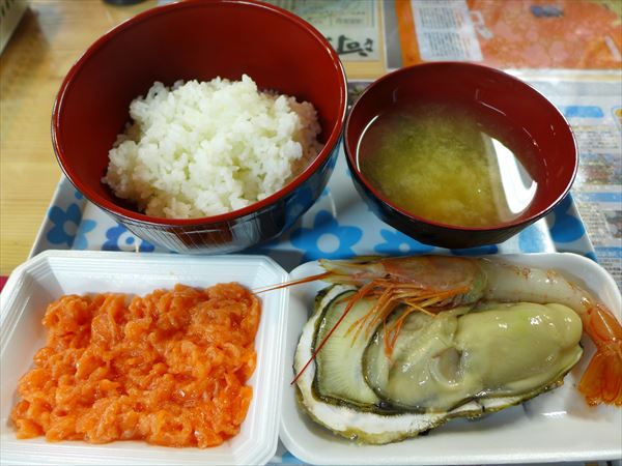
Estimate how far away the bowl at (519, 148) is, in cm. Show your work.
Opposite edges: (344, 154), (578, 154)
Real size ≈ 13.8 cm
Apparent size = 578 − 344 = 234 px
Focal length ≈ 430 px
Depth = focal length × real size ÷ apparent size = 430 × 13.8 ÷ 234 = 25.4 cm
